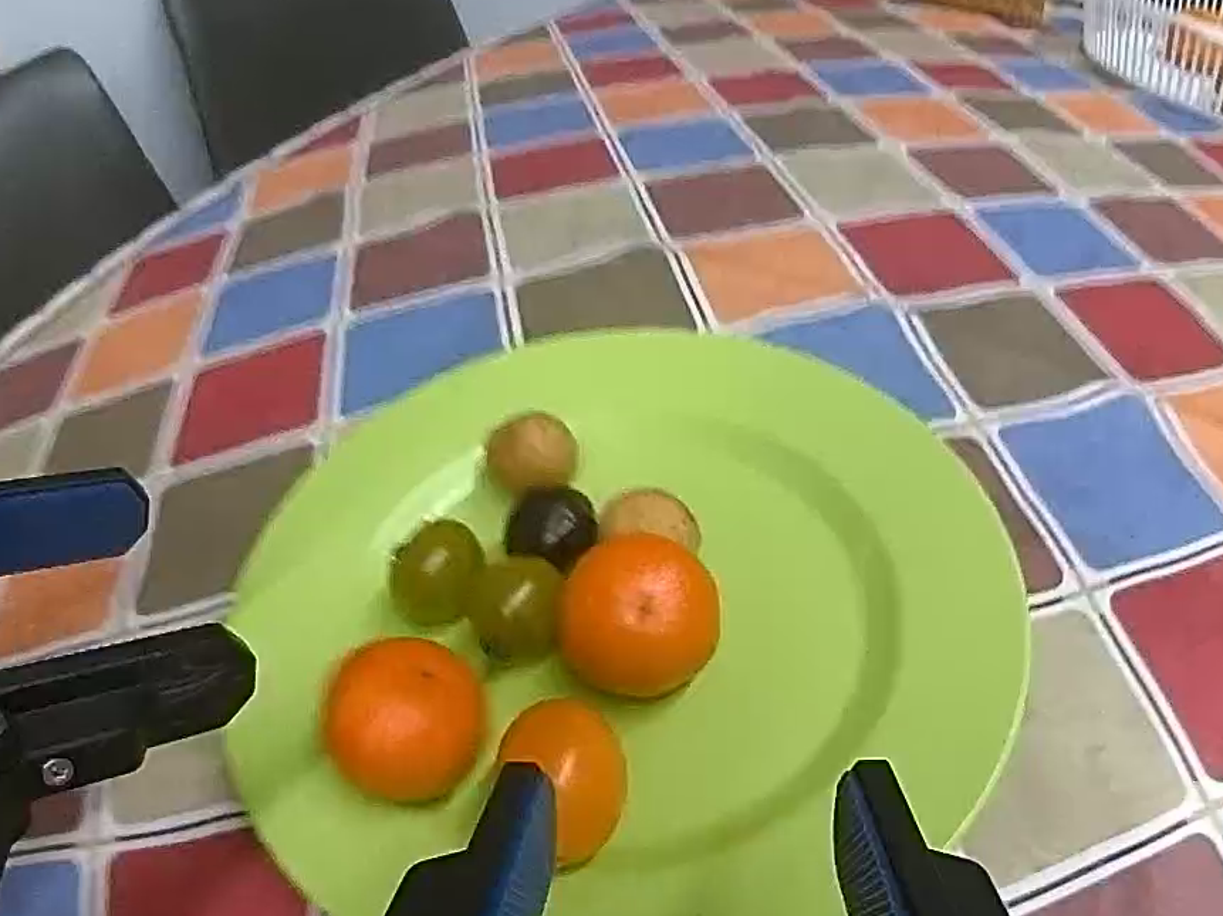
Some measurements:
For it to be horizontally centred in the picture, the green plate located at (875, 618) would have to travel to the left.
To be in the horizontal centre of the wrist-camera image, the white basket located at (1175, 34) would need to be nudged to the left.
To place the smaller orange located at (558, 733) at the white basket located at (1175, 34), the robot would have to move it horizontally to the right in the image.
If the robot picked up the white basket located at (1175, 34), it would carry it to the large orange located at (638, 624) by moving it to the left in the frame.
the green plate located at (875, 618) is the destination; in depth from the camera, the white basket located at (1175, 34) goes closer
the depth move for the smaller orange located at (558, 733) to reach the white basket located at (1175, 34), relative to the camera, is farther
